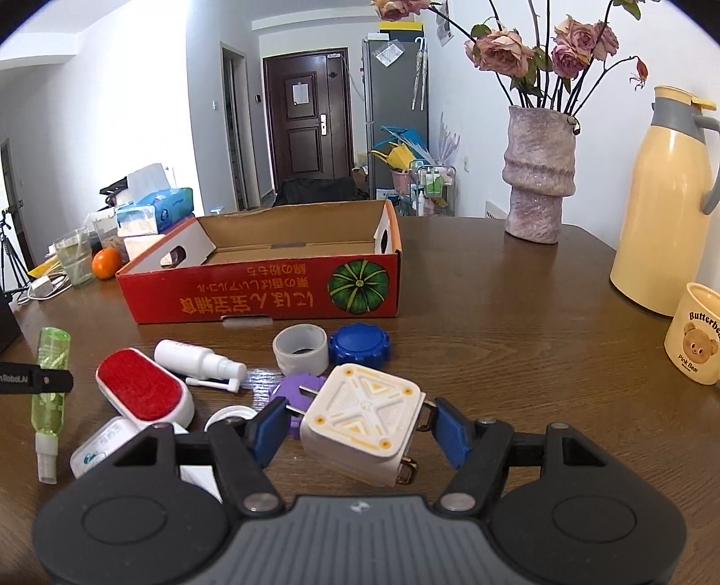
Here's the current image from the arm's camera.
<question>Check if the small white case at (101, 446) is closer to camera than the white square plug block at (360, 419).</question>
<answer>No.</answer>
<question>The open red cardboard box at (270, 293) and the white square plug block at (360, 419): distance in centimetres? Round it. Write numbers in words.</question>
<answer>Twenty-three centimetres.</answer>
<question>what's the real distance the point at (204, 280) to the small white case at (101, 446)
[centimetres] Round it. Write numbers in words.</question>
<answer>Twenty centimetres.</answer>
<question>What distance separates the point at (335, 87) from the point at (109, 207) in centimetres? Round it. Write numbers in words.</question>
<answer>Four hundred thirty-six centimetres.</answer>
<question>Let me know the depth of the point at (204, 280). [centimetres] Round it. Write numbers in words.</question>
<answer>Thirty-two centimetres.</answer>
